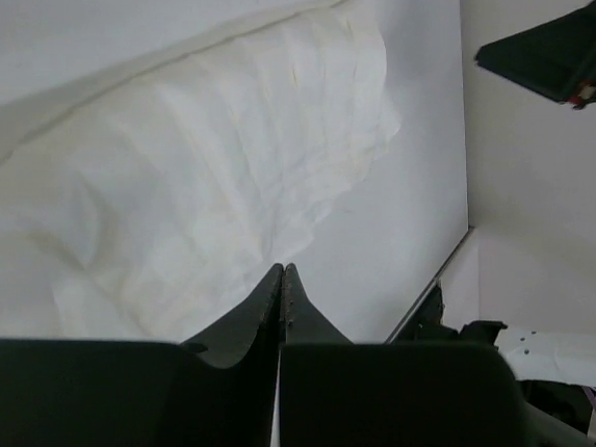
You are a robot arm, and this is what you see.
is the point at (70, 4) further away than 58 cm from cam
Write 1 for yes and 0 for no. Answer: 0
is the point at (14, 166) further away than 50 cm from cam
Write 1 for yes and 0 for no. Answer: 0
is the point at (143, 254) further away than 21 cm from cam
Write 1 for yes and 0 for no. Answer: 1
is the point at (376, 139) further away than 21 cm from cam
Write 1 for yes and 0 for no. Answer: 1
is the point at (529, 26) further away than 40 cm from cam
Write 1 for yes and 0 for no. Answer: 1
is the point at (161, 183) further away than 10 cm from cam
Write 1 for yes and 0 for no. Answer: 1
